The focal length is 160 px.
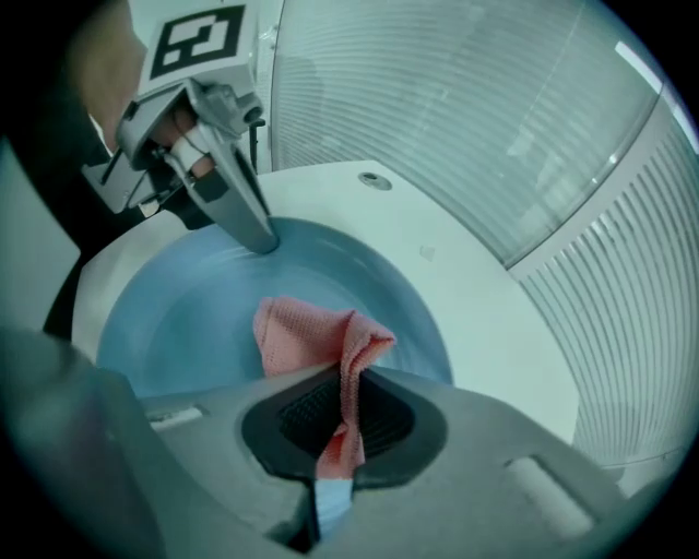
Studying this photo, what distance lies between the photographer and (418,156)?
29.7cm

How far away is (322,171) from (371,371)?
1.011 ft

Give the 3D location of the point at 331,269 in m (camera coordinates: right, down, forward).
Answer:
(-0.018, -0.009, 0.141)

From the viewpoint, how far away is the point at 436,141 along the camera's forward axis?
252 millimetres

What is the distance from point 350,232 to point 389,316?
11.2cm

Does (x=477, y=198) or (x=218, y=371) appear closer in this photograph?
(x=218, y=371)

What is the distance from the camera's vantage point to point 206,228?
0.105m

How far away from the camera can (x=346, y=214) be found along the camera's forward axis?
0.684 feet

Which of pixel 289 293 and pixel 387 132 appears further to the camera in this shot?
pixel 387 132

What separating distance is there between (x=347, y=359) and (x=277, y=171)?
299 mm

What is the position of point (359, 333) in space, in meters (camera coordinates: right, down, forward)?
(0.005, 0.033, 0.098)

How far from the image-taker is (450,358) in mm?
135

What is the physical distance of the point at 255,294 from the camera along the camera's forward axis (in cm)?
12.6

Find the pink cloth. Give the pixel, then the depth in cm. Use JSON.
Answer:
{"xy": [299, 332], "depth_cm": 11.4}

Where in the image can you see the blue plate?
[185,316]

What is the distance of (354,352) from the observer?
3.68 inches

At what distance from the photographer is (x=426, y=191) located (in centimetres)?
32.8

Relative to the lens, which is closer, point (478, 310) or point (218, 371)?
point (218, 371)

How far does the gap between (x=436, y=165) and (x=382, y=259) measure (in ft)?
1.028
